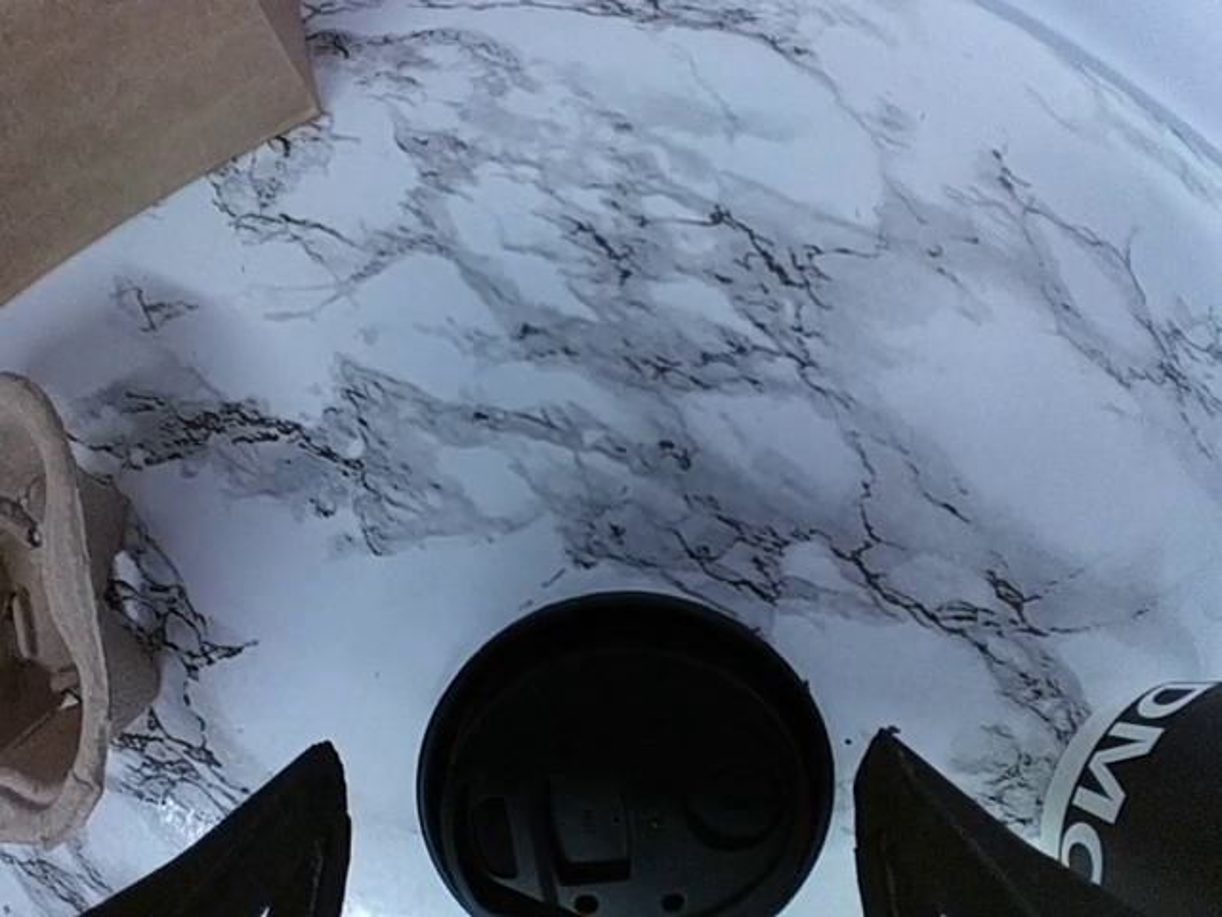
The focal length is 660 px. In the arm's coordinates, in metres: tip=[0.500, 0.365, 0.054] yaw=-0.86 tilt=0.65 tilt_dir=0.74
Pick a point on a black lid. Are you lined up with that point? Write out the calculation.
Black lid: pixel (625, 759)
Going straight down, the gripper lands at: (604, 753)
Gap right in the picture ≈ 0.004 m
Gap up in the picture ≈ -0.002 m
Picture right, in the arm's axes = (cos(yaw), sin(yaw)) = (cos(-0.86), sin(-0.86)) = (0.652, -0.758)
Picture up, in the arm's axes = (-sin(yaw), cos(yaw)) = (0.758, 0.652)
Move = gap right × picture right + gap up × picture up = 0.004 × (0.652, -0.758) + (-0.002) × (0.758, 0.652) = (0.001, -0.004) m
Goal = tip + move = (0.500, 0.365) + (0.001, -0.004) = (0.501, 0.361) m
Length of the move = √(0.001² + (-0.004)²) = 0.004 m
Lined up (within 0.02 m)? 0.004 < 0.02, so yes
